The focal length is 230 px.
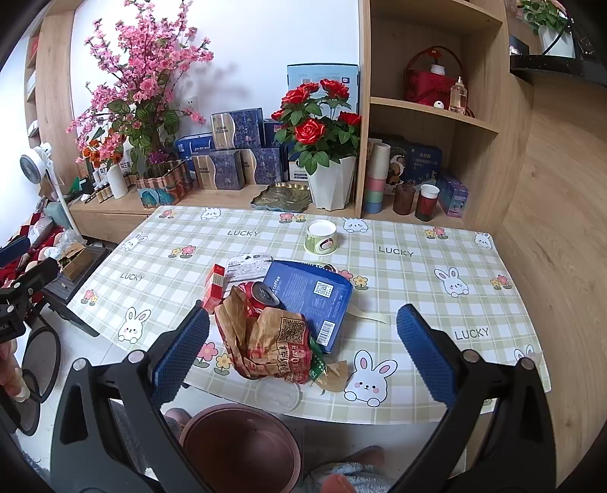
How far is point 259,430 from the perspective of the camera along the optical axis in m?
0.495

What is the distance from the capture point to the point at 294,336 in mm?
308

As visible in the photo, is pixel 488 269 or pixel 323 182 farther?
pixel 323 182

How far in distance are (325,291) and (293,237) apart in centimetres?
27.0

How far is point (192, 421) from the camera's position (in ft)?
1.155

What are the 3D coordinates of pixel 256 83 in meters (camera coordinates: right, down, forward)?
(-0.207, -0.693, 0.829)

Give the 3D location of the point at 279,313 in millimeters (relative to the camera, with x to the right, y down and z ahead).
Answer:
(-35, 96, 311)

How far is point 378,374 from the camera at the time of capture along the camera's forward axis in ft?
1.044

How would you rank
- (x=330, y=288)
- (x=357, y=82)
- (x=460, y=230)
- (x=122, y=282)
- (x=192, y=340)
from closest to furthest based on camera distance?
(x=192, y=340), (x=330, y=288), (x=122, y=282), (x=460, y=230), (x=357, y=82)

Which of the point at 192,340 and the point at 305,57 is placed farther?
the point at 305,57

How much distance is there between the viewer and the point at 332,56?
70.8 cm

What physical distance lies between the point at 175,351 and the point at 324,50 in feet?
3.384

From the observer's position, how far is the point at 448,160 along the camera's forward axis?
2.714 feet

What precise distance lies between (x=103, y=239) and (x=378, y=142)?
1625mm

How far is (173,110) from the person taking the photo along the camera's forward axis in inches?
33.55

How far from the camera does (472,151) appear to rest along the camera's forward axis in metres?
0.622

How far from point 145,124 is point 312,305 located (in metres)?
1.109
